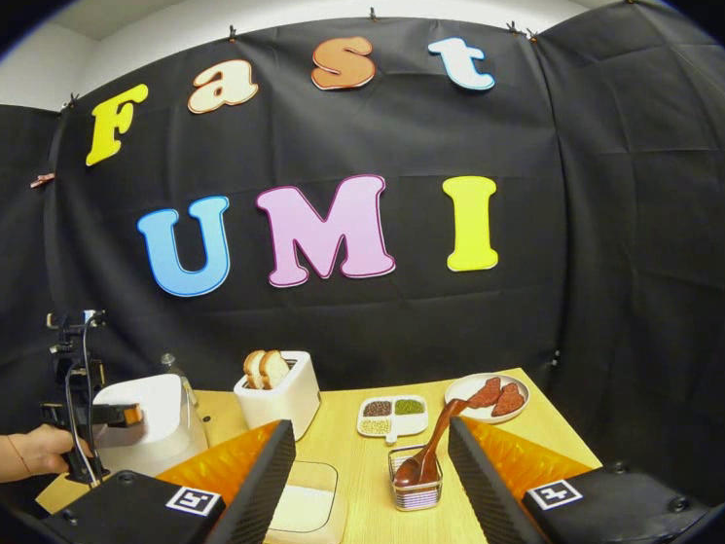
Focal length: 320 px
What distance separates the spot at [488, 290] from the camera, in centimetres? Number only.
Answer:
86.0
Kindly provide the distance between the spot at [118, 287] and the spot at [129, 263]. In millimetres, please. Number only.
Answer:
106
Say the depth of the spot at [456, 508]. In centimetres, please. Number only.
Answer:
32.8
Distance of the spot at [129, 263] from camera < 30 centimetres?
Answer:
No.
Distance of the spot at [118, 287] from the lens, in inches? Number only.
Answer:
31.7
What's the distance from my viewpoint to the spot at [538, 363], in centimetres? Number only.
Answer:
89.0
